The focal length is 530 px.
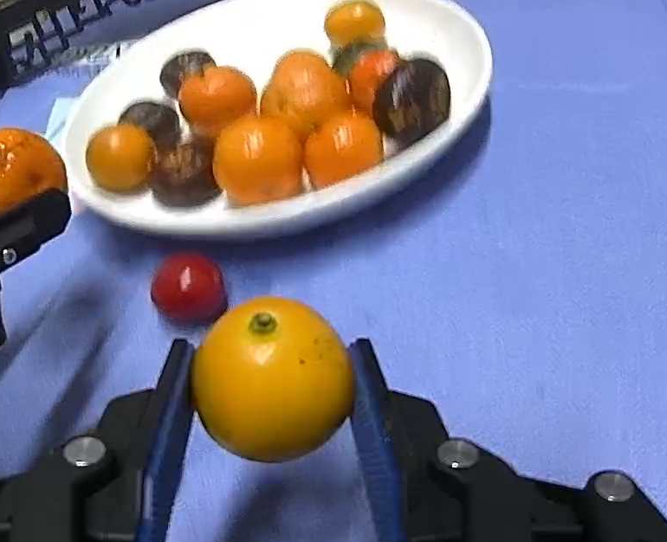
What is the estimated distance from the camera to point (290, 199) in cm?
24.0

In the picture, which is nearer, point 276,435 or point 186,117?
point 276,435

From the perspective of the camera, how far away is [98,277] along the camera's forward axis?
249 millimetres

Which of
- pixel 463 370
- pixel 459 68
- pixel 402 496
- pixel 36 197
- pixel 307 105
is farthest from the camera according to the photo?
pixel 459 68

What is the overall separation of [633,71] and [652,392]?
0.217m

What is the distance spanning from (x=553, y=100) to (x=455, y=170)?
0.084 metres

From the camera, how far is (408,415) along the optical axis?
9.2 cm

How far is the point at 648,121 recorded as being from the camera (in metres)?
0.249

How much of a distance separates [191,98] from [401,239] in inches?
5.50

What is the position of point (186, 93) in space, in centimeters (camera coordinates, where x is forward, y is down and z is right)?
(27.5, -9.8, -8.0)

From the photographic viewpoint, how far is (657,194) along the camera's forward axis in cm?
21.8

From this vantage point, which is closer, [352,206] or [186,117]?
[352,206]

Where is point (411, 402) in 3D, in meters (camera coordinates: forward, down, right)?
(0.095, 0.024, 0.014)

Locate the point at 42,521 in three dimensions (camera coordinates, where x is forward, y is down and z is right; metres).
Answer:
(0.057, 0.034, -0.037)

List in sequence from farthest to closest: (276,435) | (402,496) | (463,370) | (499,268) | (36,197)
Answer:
(499,268), (463,370), (36,197), (276,435), (402,496)

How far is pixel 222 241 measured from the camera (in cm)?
24.9

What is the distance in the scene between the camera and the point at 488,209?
0.768ft

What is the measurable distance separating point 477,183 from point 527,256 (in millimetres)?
49

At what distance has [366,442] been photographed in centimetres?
9.5

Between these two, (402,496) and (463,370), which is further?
(463,370)

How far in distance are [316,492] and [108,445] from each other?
0.105 meters

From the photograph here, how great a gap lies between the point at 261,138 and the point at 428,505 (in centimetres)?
18.3

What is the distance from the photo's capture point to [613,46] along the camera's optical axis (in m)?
0.302
